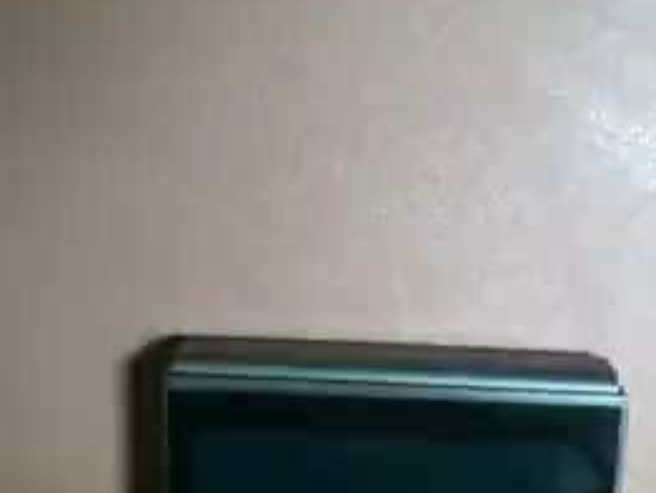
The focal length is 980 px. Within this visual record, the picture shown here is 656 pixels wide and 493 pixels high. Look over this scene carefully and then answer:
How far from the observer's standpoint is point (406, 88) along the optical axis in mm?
152

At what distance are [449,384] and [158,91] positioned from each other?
0.06m

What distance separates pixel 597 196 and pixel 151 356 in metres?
0.08

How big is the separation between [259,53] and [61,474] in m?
0.08

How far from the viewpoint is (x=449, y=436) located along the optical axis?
0.490 ft

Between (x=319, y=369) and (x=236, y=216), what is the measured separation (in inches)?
1.09

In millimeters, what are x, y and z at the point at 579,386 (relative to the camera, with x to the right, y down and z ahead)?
(39, 22, 148)

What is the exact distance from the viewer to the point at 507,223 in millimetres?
153

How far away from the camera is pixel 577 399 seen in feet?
0.48

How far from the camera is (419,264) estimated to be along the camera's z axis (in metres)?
0.15

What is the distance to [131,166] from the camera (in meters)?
0.16

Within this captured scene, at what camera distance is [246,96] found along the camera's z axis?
15.4 centimetres

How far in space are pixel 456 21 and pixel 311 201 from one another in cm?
3.6

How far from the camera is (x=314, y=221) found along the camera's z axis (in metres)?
0.16

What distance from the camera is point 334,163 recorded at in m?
0.15

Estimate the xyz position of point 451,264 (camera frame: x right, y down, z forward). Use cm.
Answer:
(2.0, 0.3, 15.5)

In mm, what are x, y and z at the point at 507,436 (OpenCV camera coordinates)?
(28, 30, 148)
